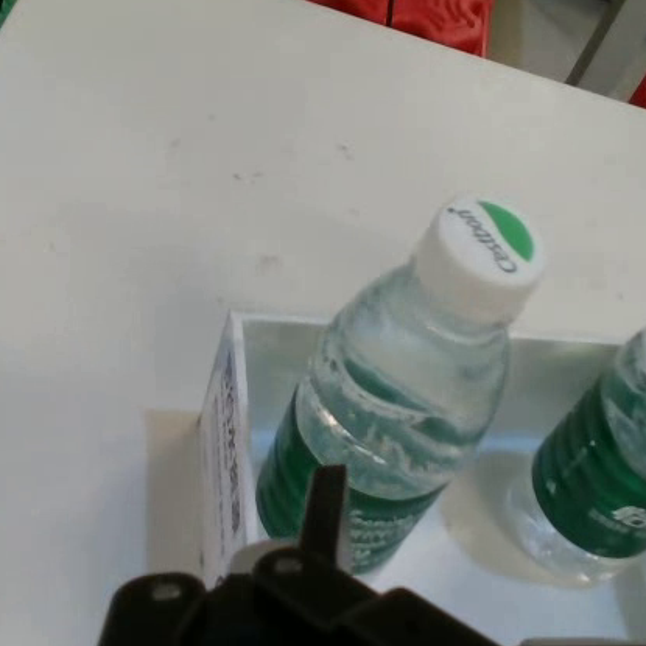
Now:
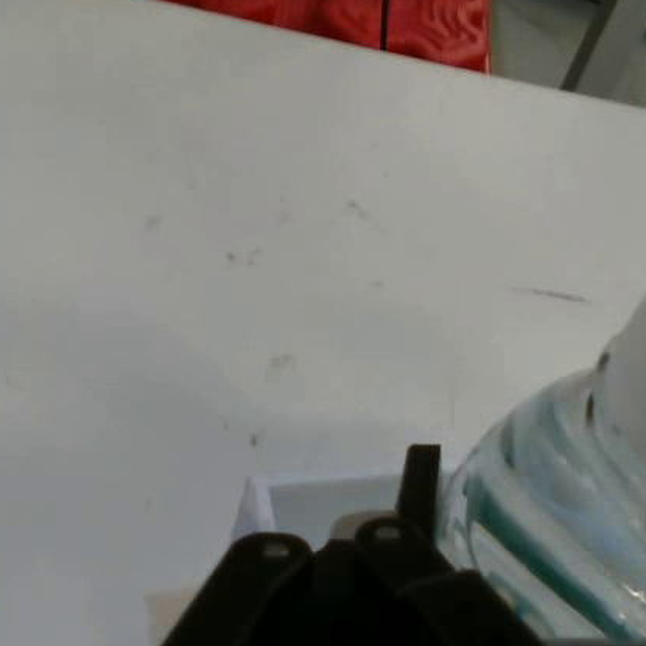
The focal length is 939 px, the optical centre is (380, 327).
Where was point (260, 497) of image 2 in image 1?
[236, 326]
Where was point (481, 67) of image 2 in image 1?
[476, 50]
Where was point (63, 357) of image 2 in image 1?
[97, 237]
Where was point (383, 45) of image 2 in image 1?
[388, 22]
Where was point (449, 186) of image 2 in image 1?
[425, 141]
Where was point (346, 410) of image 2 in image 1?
[316, 304]
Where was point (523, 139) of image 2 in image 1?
[495, 110]
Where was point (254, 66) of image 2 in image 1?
[273, 26]
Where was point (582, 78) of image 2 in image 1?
[586, 73]
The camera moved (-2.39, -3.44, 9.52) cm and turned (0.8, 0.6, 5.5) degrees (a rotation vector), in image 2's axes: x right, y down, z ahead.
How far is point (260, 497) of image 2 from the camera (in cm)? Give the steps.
Match in image 1: (236, 326)
Lens distortion: small
Corrected for the turn = (236, 326) rotated by (-0.8, -0.6, -5.5) degrees = (227, 353)
Shift in y = 353 - 497 = -144 px
Pixels from centre = 353 - 327 = 26 px
Depth = (focal length * move down - pixels from centre * move ahead) / shift = (939 * (-3.44) - 26 * 9.52) / (-144) = (-3230.16 - 247.52) / (-144) = -3477.68 / (-144) = 24.2 cm
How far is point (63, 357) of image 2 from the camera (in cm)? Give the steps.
Match in image 1: (97, 237)
Lens distortion: small
Corrected for the turn = (97, 237) rotated by (-0.8, -0.6, -5.5) degrees = (80, 278)
Shift in y = 278 - 357 = -79 px
Pixels from centre = 278 - 327 = -49 px
Depth = (focal length * move down - pixels from centre * move ahead) / shift = (939 * (-3.44) - (-49) * 9.52) / (-79) = (-3230.16 - (-466.48)) / (-79) = -2763.68 / (-79) = 35.0 cm
